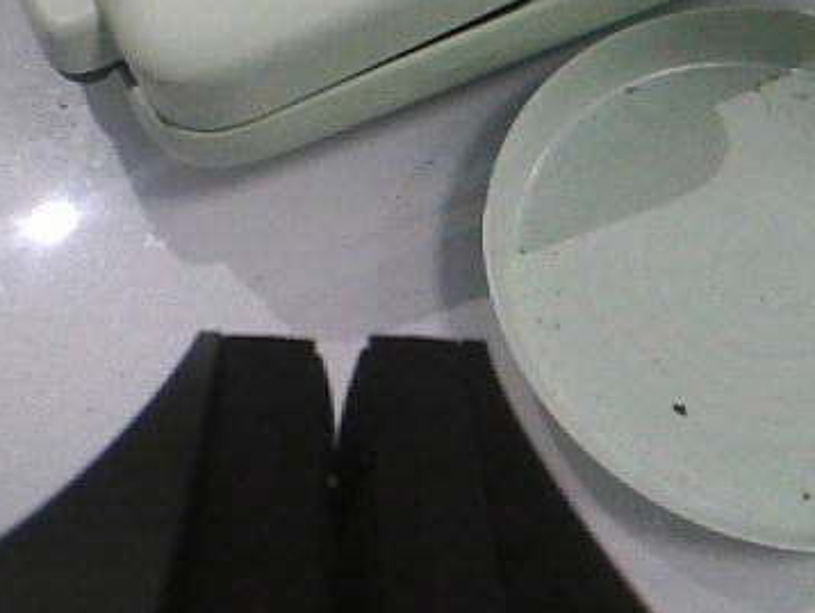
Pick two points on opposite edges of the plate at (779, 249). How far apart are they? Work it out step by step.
Physical size ≈ 18.2 cm
Edge pixels: (777, 12), (777, 545)
Size in the image = 545 − 12 = 533 px
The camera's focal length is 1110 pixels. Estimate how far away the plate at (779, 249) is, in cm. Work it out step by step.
Depth = focal length × physical size / size in the image = 1110 × 18.2 / 533 = 37.9 cm
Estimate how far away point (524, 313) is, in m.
0.366
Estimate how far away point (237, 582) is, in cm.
8.0
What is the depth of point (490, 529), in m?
0.085
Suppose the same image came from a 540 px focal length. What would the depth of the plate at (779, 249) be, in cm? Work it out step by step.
Depth = focal length × physical size / size in the image = 540 × 18.2 / 533 = 18.4 cm
